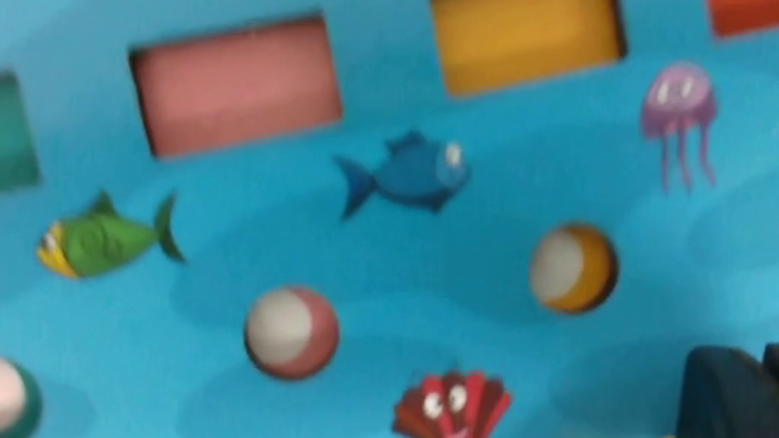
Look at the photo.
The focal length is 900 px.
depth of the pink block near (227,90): 5 in
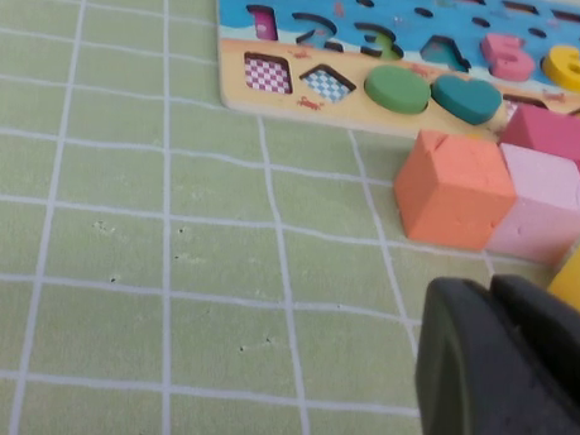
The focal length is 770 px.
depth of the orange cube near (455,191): 12 in
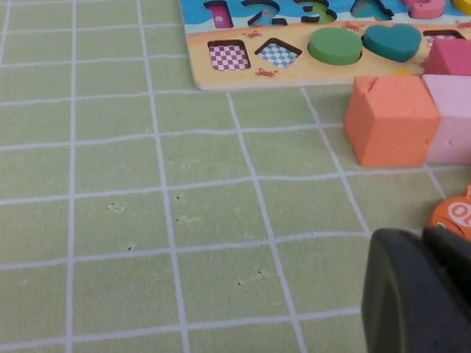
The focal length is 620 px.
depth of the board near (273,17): 17 in
